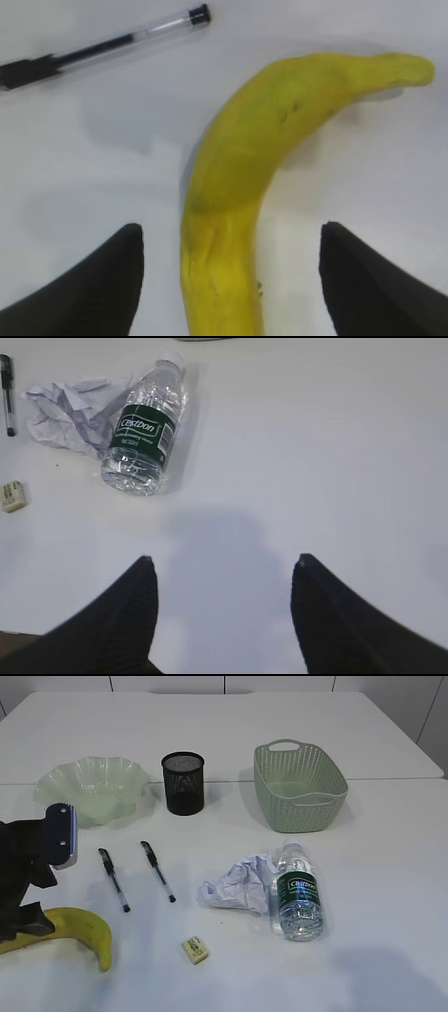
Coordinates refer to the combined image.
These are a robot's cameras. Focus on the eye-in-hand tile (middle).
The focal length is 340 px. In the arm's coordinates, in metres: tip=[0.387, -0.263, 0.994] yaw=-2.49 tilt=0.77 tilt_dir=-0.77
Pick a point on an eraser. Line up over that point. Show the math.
Eraser: pixel (12, 496)
Going straight down, the gripper lands at: (251, 594)
Gap right in the image ≈ -0.265 m
Gap up in the image ≈ 0.111 m
Image right, in the arm's axes = (cos(yaw), sin(yaw)) = (cos(-2.49), sin(-2.49)) = (-0.795, -0.606)
Image up, in the arm's axes = (-sin(yaw), cos(yaw)) = (0.606, -0.795)
Move = gap right · image right + gap up · image up = -0.265 · (-0.795, -0.606) + 0.111 · (0.606, -0.795) = (0.278, 0.072) m
New position = tip + move = (0.387, -0.263) + (0.278, 0.072) = (0.665, -0.191) m
Distance to move = √(0.278² + 0.072²) = 0.287 m
Lined up already (within 0.02 m)? 0.287 ≥ 0.02, so no
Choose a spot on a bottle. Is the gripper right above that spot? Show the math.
Bottle: pixel (143, 426)
Going straight down, the gripper lands at: (251, 594)
Gap right in the image ≈ -0.102 m
Gap up in the image ≈ 0.163 m
Image right, in the arm's axes = (cos(yaw), sin(yaw)) = (cos(-2.49), sin(-2.49)) = (-0.795, -0.606)
Image up, in the arm's axes = (-sin(yaw), cos(yaw)) = (0.606, -0.795)
Move = gap right · image right + gap up · image up = -0.102 · (-0.795, -0.606) + 0.163 · (0.606, -0.795) = (0.180, -0.068) m
New position = tip + move = (0.387, -0.263) + (0.180, -0.068) = (0.567, -0.331) m
Distance to move = √(0.180² + (-0.068)²) = 0.192 m
Lined up (within 0.02 m)? 0.192 ≥ 0.02, so no
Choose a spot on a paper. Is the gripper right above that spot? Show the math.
Paper: pixel (66, 411)
Going straight down, the gripper lands at: (251, 594)
Gap right in the image ≈ -0.174 m
Gap up in the image ≈ 0.173 m
Image right, in the arm's axes = (cos(yaw), sin(yaw)) = (cos(-2.49), sin(-2.49)) = (-0.795, -0.606)
Image up, in the arm's axes = (-sin(yaw), cos(yaw)) = (0.606, -0.795)
Move = gap right · image right + gap up · image up = -0.174 · (-0.795, -0.606) + 0.173 · (0.606, -0.795) = (0.243, -0.032) m
New position = tip + move = (0.387, -0.263) + (0.243, -0.032) = (0.630, -0.295) m
Distance to move = √(0.243² + (-0.032)²) = 0.245 m
Lined up (within 0.02 m)? 0.245 ≥ 0.02, so no
